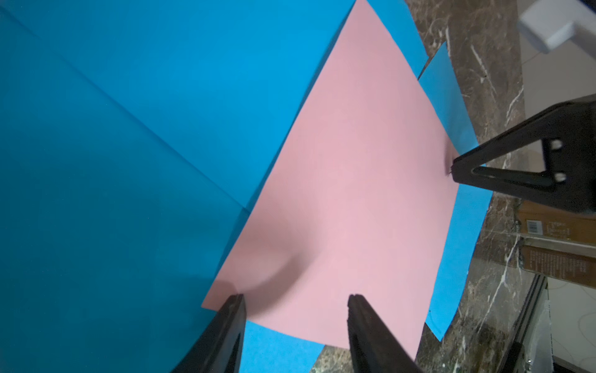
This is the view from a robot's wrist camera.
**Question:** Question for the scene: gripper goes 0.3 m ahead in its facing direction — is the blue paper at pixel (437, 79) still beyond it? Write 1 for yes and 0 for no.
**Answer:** 0

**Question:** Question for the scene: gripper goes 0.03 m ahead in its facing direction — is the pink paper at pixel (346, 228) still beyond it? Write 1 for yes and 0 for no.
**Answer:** 1

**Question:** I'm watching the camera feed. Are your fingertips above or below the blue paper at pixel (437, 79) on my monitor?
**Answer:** The fingertips appear below the blue paper at pixel (437, 79) in the image.

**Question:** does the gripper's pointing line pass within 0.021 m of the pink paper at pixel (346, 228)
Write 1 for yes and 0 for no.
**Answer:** 0

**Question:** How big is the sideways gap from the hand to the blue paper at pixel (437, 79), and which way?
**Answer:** Roughly 0.129 m to the right for the blue paper at pixel (437, 79).

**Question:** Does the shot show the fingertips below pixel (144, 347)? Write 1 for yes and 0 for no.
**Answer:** 0.

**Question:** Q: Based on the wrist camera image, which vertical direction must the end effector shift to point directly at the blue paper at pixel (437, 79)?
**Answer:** Up.

